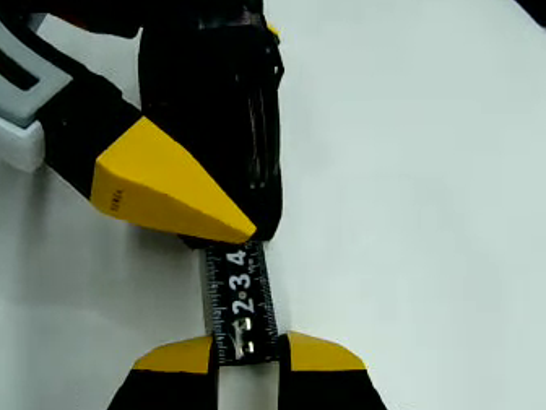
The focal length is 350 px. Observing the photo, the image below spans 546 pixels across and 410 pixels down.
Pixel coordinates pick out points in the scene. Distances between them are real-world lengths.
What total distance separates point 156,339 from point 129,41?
216mm

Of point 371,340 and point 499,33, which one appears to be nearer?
point 371,340

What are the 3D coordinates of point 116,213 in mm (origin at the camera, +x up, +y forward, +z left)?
(-3, 93, 46)

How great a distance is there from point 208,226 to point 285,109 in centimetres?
10.4

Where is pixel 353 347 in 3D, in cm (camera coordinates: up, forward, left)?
(-5.9, 13.0, -3.3)

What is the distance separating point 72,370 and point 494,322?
0.626ft

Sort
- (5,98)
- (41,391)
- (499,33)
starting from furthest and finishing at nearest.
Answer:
(499,33), (41,391), (5,98)

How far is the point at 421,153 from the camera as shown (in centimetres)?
17.0

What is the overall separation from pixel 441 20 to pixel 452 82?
2.99 inches

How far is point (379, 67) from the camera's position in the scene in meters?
0.196

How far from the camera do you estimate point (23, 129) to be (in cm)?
7.3

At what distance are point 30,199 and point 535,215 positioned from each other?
284mm

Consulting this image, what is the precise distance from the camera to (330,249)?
0.487 feet

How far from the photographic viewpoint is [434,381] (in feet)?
0.400

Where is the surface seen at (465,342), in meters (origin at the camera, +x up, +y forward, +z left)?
(-0.064, 0.128, -0.086)

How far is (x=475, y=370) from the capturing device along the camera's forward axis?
0.122 m

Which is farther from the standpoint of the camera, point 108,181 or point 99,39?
point 99,39

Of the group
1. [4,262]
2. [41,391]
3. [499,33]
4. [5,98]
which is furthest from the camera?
[499,33]

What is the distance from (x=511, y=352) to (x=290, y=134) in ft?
0.523

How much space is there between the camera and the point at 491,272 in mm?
142

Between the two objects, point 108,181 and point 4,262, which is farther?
point 4,262

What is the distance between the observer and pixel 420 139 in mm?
174

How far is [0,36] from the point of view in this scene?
0.239 ft
